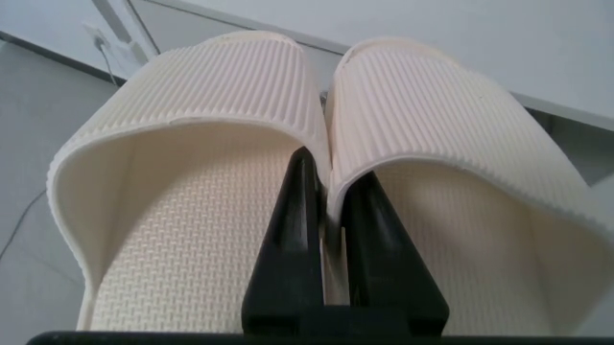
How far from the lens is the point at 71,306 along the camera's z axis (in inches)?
40.34

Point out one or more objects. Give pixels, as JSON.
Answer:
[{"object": "cream slippers", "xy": [193, 125]}]
